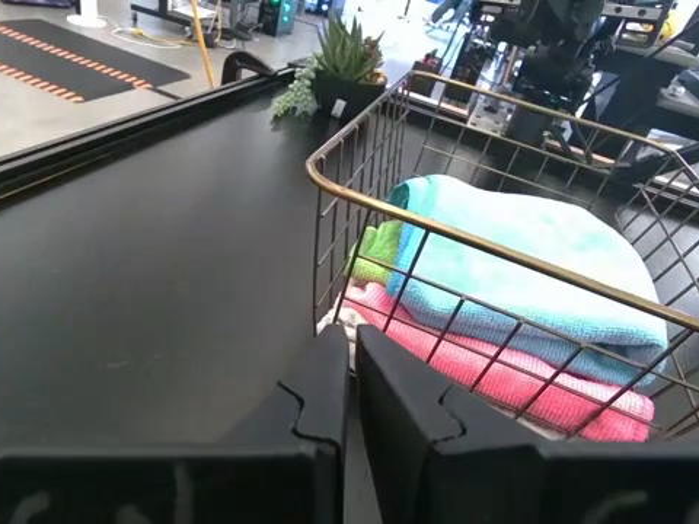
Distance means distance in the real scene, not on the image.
What is the distance between the point at 149,316 and the point at 58,478, measured point to point?
Answer:
26 centimeters
I need to know: is the point at 599,303 nearer the camera than the point at 58,478 is?
Answer:
nope
How far is the point at 149,316 from where the picture was taken?
Answer:
28 centimeters
